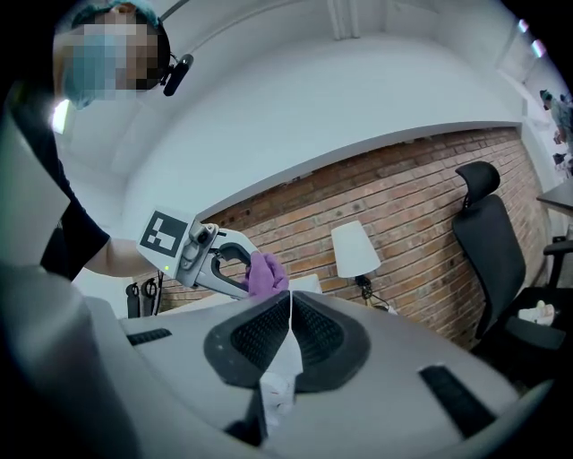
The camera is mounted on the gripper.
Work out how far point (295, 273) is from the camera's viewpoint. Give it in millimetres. Its depth is about 620 millimetres.
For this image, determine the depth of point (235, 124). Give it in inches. Roughly 27.9 inches.
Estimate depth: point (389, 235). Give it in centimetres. About 51.9 centimetres from the camera.
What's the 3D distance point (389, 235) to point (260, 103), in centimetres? Just about 103.4 centimetres.
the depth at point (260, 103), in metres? Roughly 0.676 metres from the viewpoint.
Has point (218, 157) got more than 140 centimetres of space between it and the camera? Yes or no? No
